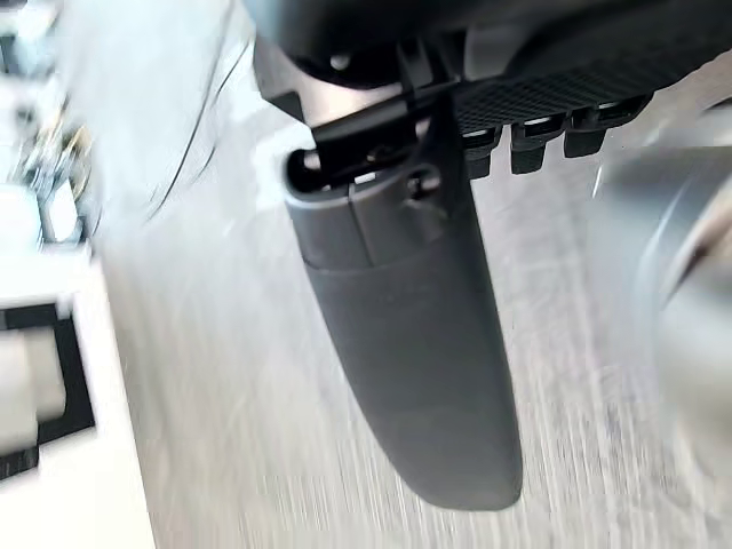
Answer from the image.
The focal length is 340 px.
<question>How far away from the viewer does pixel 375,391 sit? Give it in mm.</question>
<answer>68 mm</answer>
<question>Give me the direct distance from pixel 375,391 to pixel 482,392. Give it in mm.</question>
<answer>20 mm</answer>
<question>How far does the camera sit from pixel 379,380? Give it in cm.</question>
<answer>6.6 cm</answer>
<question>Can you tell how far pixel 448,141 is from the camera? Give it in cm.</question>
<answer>5.0 cm</answer>
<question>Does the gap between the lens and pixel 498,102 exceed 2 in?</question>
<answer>yes</answer>
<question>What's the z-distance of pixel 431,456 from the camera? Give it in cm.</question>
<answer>7.7 cm</answer>
